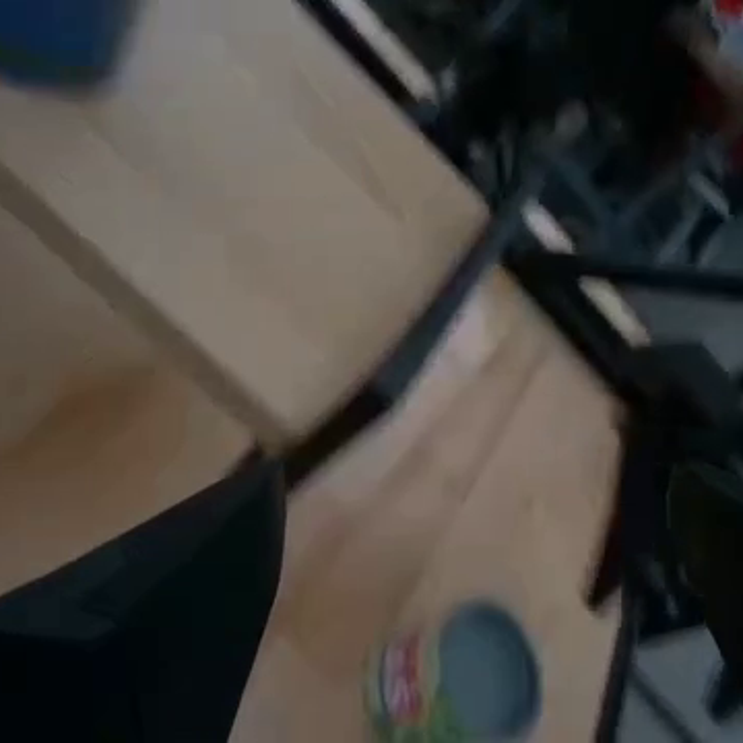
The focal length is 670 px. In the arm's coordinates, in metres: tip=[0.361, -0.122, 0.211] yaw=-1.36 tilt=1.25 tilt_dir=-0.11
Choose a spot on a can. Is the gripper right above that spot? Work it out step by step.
Can: pixel (453, 673)
Going straight down, the gripper lands: below the picture
Gap right in the picture: about 0.143 m
Gap up in the picture: about 0.049 m
Picture right, in the arm's axes = (cos(yaw), sin(yaw)) = (cos(-1.36), sin(-1.36)) = (0.209, -0.978)
Picture up, in the arm's axes = (-sin(yaw), cos(yaw)) = (0.978, 0.209)
Move = gap right * picture right + gap up * picture up = 0.143 * (0.209, -0.978) + 0.049 * (0.978, 0.209) = (0.078, -0.130) m
Target = tip + move = (0.361, -0.122) + (0.078, -0.130) = (0.439, -0.252) m
Length of the move = sqrt(0.078^2 + (-0.130)^2) = 0.152 m
Lined up (within 0.02 m)? 0.152 >= 0.02, so no
